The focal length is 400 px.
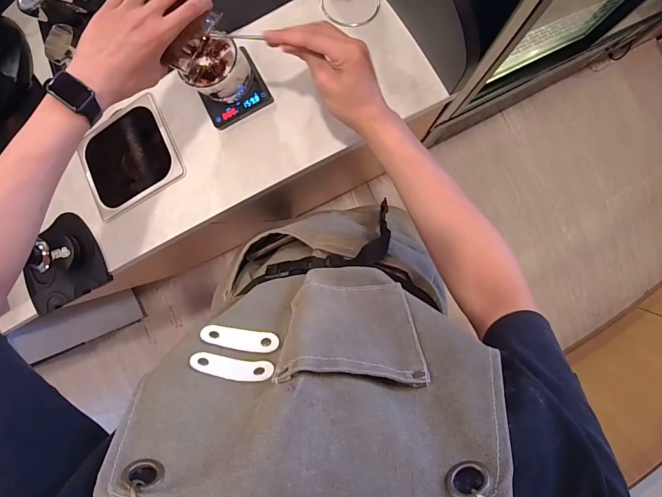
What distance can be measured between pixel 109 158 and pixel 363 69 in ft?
1.85

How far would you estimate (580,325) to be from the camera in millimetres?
1419

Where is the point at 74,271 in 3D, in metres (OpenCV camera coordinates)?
(-0.438, 0.042, 0.587)

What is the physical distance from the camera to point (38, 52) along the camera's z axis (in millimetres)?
572

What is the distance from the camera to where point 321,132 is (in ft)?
1.80

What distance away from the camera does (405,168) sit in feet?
1.33

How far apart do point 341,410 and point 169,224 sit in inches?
17.55

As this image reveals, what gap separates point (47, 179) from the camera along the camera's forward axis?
0.28 m

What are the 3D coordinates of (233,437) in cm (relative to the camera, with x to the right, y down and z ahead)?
(-5.5, 11.7, 22.2)

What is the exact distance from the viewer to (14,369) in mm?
220

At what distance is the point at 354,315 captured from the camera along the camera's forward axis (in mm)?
338

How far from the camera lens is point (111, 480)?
182 mm

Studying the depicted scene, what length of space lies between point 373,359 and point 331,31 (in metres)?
0.31

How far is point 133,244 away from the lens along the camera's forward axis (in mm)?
578

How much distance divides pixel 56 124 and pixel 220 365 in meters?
0.25

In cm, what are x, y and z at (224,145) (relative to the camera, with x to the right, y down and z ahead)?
(-15.5, -15.3, 56.4)

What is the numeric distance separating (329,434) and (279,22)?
0.56 m
